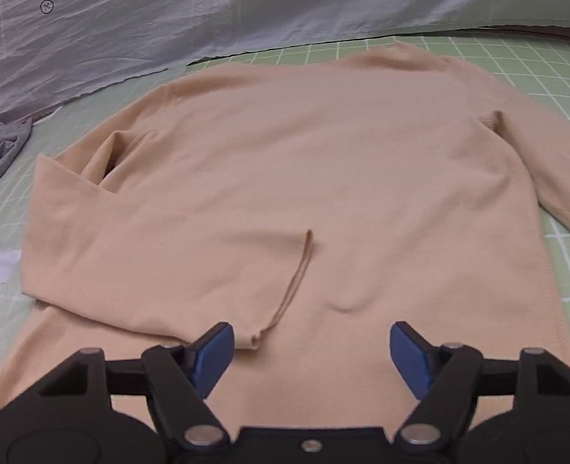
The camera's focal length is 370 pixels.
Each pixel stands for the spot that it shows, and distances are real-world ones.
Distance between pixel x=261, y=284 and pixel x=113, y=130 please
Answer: 26.7 cm
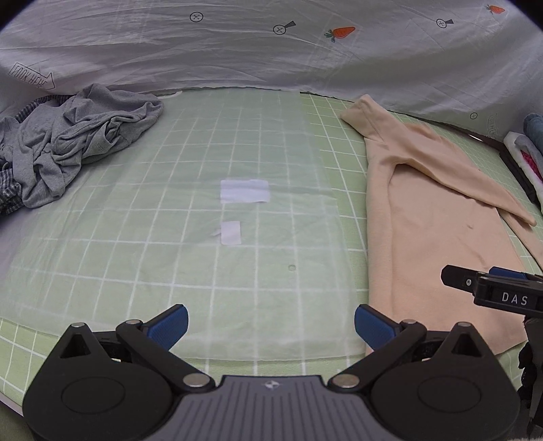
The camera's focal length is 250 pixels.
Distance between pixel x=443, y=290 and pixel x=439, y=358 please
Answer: 22.4 cm
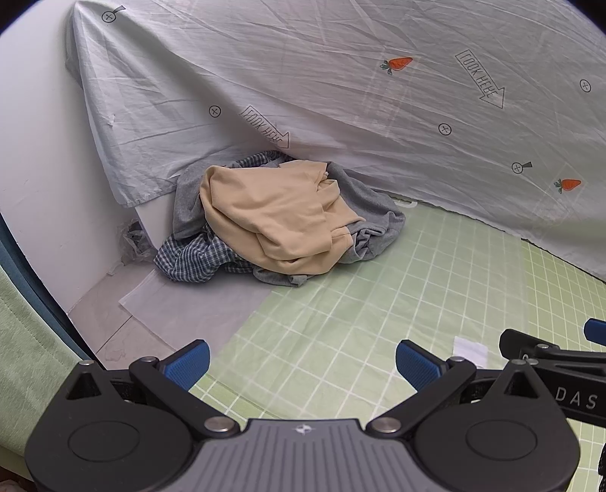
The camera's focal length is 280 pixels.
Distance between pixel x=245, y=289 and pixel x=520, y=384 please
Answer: 41.7 cm
